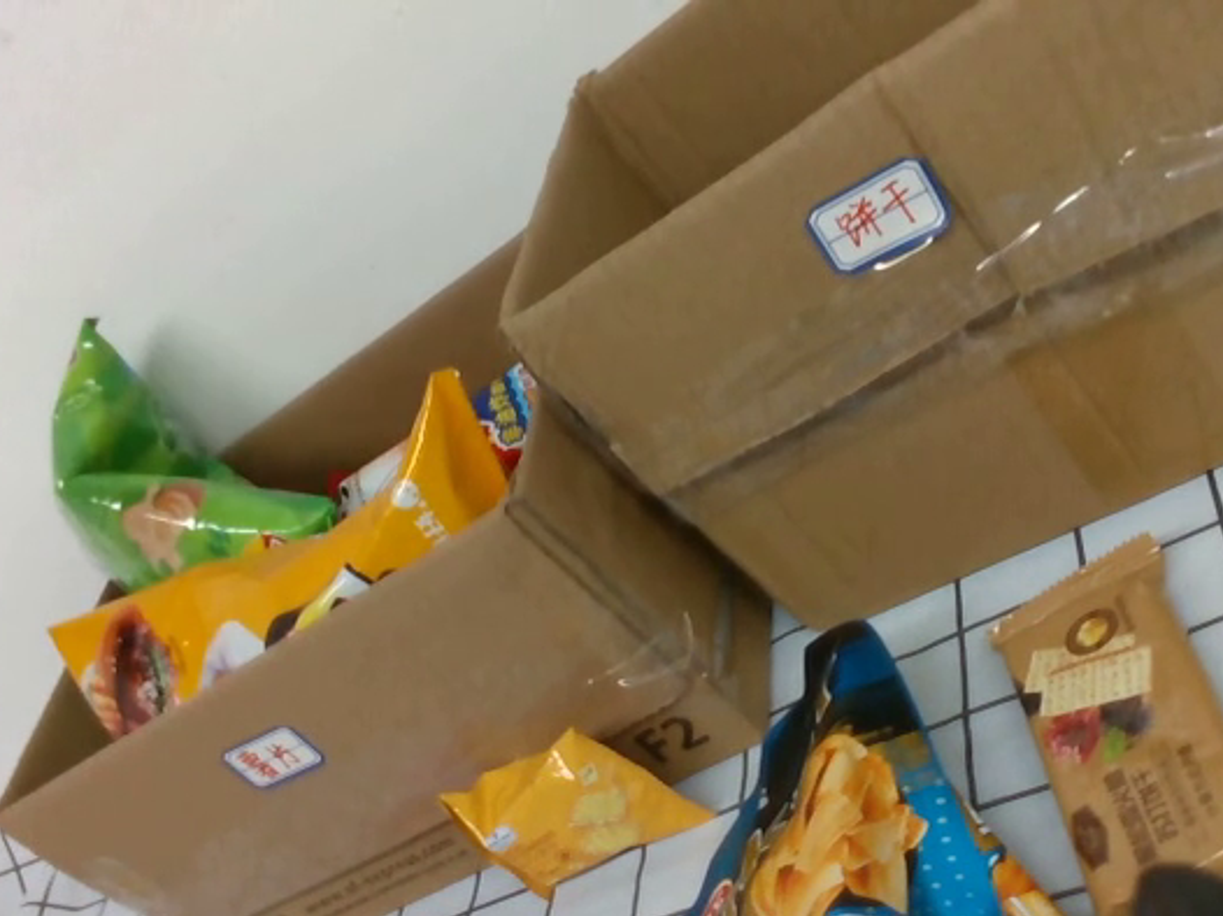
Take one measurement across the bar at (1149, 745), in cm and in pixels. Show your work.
True span: about 5.4 cm
Endpoints: (1053, 796), (1222, 707)
Apparent span = sqrt((1222 - 1053)^2 + (796 - 707)^2) = 191 px
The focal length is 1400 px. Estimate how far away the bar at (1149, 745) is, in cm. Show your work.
Distance from the camera = focal length * true span / apparent span = 1400 * 5.4 / 191 = 39.6 cm
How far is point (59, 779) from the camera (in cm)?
57.1
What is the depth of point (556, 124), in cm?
64.2
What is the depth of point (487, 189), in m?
0.665
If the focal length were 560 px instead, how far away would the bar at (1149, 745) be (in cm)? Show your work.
Distance from the camera = focal length * true span / apparent span = 560 * 5.4 / 191 = 15.8 cm
